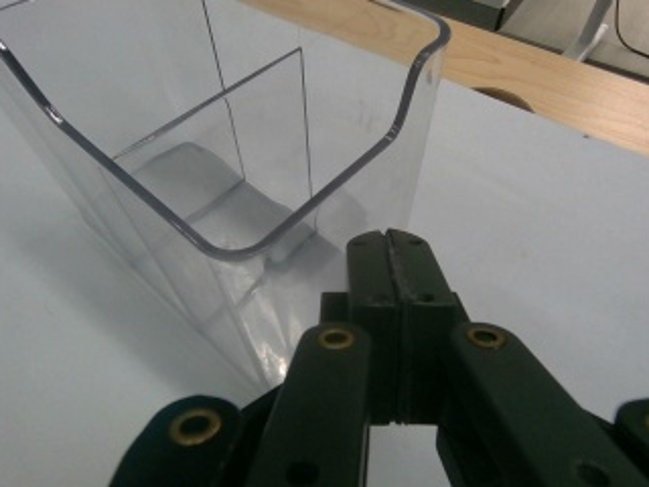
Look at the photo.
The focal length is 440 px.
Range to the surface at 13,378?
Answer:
It's 14.9 cm away.
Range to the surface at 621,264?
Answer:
It's 16.9 cm away.
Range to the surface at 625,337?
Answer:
It's 15.1 cm away.
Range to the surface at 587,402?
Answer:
It's 13.8 cm away.
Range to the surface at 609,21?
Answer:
It's 140.9 cm away.
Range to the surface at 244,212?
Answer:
It's 18.8 cm away.
